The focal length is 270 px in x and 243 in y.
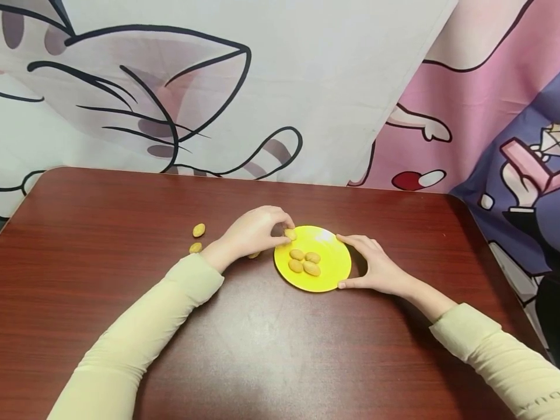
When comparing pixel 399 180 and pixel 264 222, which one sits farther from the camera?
pixel 399 180

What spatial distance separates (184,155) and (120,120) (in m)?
0.139

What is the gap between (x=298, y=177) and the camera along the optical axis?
0.652m

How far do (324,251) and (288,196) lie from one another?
0.186 meters

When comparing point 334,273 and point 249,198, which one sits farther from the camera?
point 249,198

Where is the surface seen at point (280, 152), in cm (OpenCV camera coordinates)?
(0.0, -13.6, 57.6)

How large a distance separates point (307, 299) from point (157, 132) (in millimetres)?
455

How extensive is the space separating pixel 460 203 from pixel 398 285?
0.377 metres

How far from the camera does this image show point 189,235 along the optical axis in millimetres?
535

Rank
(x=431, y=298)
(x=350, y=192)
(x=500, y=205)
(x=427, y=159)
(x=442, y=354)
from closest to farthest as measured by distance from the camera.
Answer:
(x=431, y=298) → (x=442, y=354) → (x=500, y=205) → (x=427, y=159) → (x=350, y=192)

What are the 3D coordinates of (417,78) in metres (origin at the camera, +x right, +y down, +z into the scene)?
(0.223, -0.238, 0.463)

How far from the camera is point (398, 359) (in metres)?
0.461

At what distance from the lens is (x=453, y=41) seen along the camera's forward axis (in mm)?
412

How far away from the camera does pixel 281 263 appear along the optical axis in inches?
20.48

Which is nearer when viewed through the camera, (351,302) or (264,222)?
(264,222)

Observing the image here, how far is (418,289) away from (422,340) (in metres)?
0.118

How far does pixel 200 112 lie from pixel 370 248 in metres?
0.422

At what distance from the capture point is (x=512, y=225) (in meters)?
0.540

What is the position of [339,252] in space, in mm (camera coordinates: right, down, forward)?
(116, 92, 542)

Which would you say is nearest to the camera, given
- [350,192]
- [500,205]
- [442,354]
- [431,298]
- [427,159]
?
[431,298]

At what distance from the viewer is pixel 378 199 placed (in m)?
0.691

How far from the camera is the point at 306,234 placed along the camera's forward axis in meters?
0.557

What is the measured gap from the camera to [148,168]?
59.7 cm
